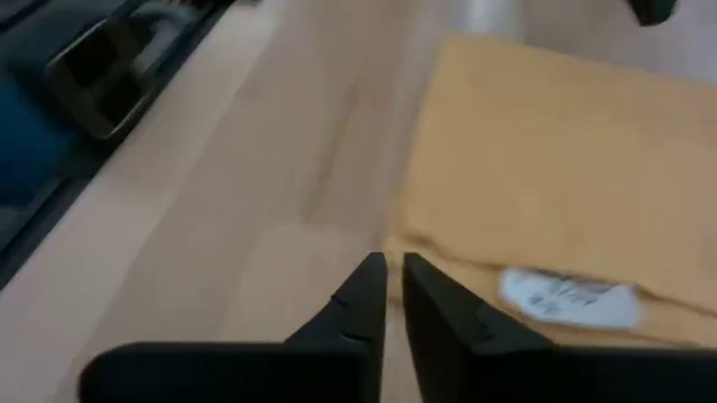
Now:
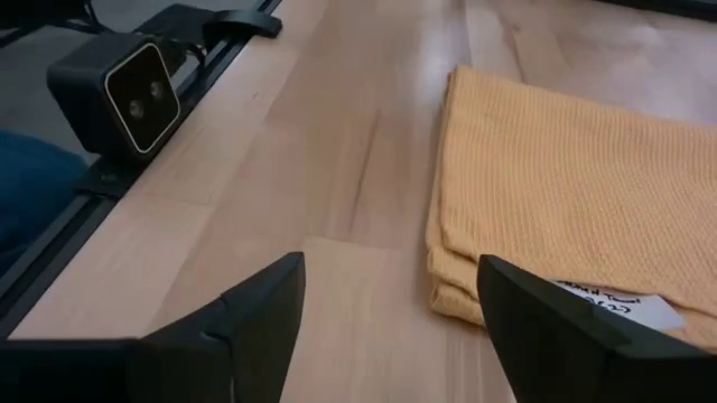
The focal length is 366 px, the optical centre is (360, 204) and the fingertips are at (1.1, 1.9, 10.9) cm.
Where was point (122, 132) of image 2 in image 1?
[76, 118]
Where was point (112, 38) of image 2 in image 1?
[65, 18]
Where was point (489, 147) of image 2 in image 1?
[471, 118]
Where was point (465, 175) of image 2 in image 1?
[440, 152]
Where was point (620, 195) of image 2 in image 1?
[616, 170]
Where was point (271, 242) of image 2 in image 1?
[229, 227]
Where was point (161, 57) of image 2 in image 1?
[118, 35]
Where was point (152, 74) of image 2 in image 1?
[107, 55]
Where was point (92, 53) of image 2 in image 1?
[42, 35]
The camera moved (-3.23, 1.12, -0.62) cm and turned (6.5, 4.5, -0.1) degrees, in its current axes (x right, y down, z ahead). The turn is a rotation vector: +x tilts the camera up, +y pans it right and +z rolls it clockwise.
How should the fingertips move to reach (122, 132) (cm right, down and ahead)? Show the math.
Same point in image 1: (76, 118)
Lens distortion: small
Without the rotation = (76, 118) rotated by (-6.5, -4.5, 0.1) degrees = (34, 156)
Shift in x = 34 - 122 = -88 px
Pixels from centre = 34 - 360 = -326 px
Depth = (focal length * move right - pixels from centre * move ahead) / shift = (366 * (-3.23) - (-326) * (-0.62)) / (-88) = (-1182.18 - 202.12) / (-88) = -1384.3 / (-88) = 15.7 cm
Right of the camera = (x - centre x) * depth / focal length = (122 - 360) * 15.7 / 366 = -10.2 cm
Down from the camera = (y - centre y) * depth / focal length = (132 - 204) * 15.7 / 366 = -3.1 cm
Offset = (right, down, depth) - fingertips = (-10.2, -3.1, 15.7) - (1.1, 1.9, 10.9) = (-11.3, -5.0, 4.8) cm
Would closing now pinch that exact spot? no
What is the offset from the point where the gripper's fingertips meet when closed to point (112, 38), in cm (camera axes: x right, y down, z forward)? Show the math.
Same point in image 1: (65, 18)
Lens distortion: small
Without the rotation = (65, 18) rotated by (-6.5, -4.5, 0.1) degrees = (32, 57)
Shift in x = 32 - 112 = -80 px
Pixels from centre = 32 - 360 = -328 px
Depth = (focal length * move right - pixels from centre * move ahead) / shift = (366 * (-3.23) - (-328) * (-0.62)) / (-80) = (-1182.18 - 203.36) / (-80) = -1385.54 / (-80) = 17.3 cm
Right of the camera ~ -11.9 cm
Down from the camera ~ -7.9 cm
Offset = (right, down, depth) - fingertips = (-11.9, -7.9, 17.3) - (1.1, 1.9, 10.9) = (-13.0, -9.8, 6.4) cm
Would closing now pinch that exact spot? no
